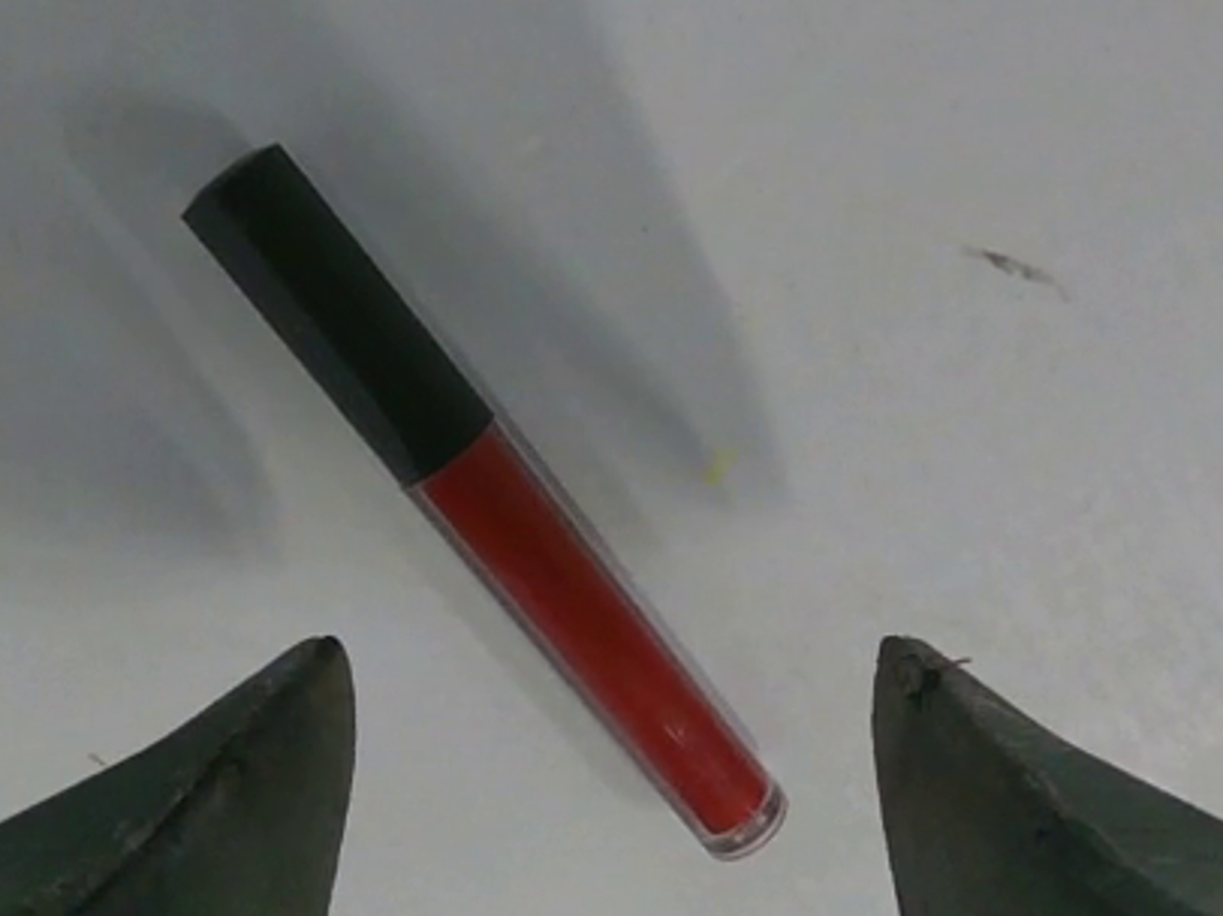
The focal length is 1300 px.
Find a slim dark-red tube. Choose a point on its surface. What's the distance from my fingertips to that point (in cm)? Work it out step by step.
Where the fingertips would meet: pixel (610, 668), depth ≈ 14.9 cm
Slim dark-red tube: pixel (489, 501), depth ≈ 15.2 cm
Forward = object depth − fingertip depth = 15.2 − 14.9 = 0.3 cm
Right of the fingertips ≈ -1.4 cm
Down from the fingertips ≈ -1.9 cm
Distance = √(forward² + right² + down²) = √(0.3² + (-1.4)² + (-1.9)²) = 2.4 cm
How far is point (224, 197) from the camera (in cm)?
13.8
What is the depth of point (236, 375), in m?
0.152
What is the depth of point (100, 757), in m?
0.168
